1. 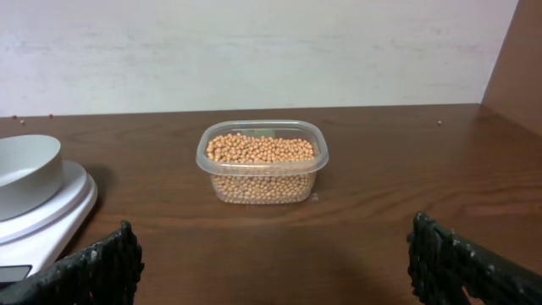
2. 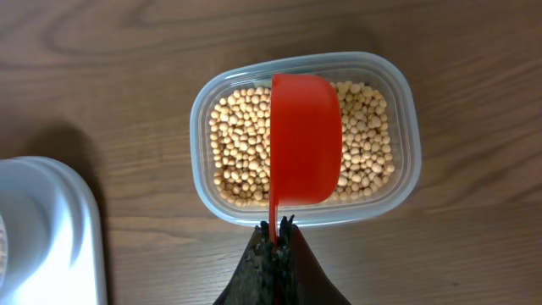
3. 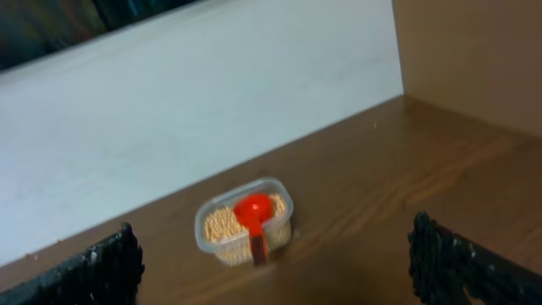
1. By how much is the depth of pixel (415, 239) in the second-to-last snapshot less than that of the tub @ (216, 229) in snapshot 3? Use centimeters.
20.4 cm
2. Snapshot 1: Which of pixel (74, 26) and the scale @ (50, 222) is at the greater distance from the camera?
Pixel (74, 26)
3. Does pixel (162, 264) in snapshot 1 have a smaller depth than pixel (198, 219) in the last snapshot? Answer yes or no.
Yes
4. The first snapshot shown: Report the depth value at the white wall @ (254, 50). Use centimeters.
55.1 cm
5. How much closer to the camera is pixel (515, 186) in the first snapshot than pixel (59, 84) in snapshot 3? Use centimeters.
15.6 cm
